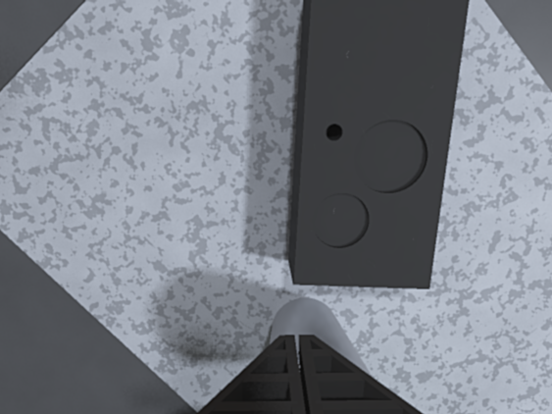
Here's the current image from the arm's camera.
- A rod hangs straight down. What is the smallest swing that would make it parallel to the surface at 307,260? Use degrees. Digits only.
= 90
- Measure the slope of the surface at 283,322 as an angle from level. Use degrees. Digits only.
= 84
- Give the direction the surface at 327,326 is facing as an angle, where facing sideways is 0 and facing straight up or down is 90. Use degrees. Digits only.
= 6
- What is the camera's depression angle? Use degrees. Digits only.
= 76
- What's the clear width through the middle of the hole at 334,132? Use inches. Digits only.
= 0.4
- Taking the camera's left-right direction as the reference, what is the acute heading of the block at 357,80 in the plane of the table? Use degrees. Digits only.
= 87
